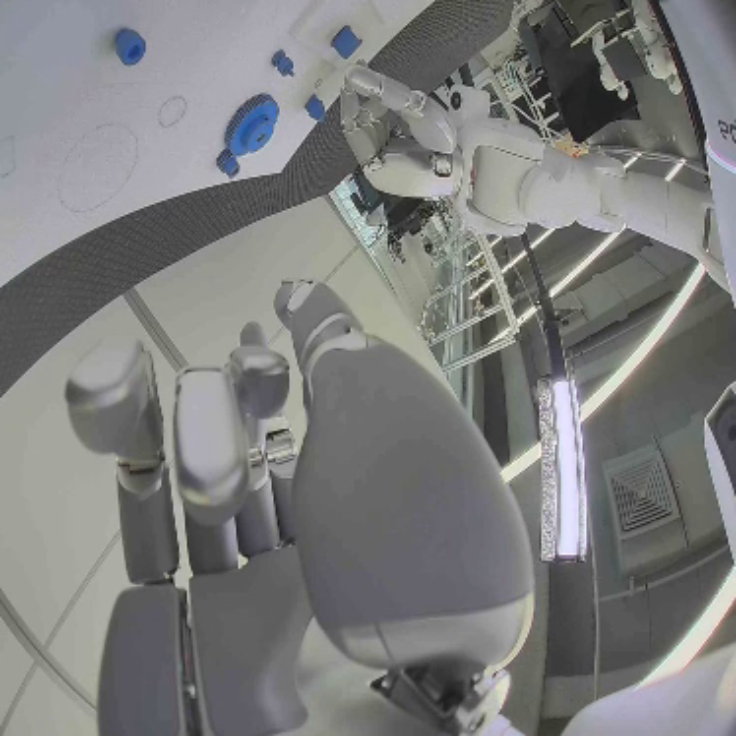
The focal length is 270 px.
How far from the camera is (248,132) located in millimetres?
214

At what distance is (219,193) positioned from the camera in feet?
1.011

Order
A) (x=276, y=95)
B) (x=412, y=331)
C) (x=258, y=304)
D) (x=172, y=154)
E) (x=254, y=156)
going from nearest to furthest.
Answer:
1. (x=172, y=154)
2. (x=276, y=95)
3. (x=254, y=156)
4. (x=258, y=304)
5. (x=412, y=331)

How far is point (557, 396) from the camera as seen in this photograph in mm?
632

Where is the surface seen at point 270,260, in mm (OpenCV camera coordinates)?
(-453, -416, 1170)

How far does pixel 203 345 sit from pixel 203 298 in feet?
0.537

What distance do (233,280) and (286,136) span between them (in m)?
0.845

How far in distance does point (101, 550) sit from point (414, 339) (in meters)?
1.940

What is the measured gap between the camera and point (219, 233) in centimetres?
41.4

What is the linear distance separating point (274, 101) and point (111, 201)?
0.179 m

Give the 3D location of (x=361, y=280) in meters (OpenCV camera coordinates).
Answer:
(-0.035, -0.415, 1.550)

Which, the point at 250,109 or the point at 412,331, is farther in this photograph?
the point at 412,331

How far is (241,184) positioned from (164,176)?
0.564ft

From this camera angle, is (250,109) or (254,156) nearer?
(250,109)

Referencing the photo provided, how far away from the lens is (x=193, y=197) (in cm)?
26.4

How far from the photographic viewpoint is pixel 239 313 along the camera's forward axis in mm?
1015

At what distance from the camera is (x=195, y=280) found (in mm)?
894

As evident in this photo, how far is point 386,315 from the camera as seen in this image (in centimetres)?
161.8

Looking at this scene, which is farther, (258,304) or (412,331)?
(412,331)

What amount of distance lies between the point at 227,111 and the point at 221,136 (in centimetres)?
3.0

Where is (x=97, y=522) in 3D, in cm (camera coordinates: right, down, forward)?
(-114.5, 53.2, 66.8)

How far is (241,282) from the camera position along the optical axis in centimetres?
104.3

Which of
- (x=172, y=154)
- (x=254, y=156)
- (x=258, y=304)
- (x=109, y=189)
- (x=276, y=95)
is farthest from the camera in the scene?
(x=258, y=304)
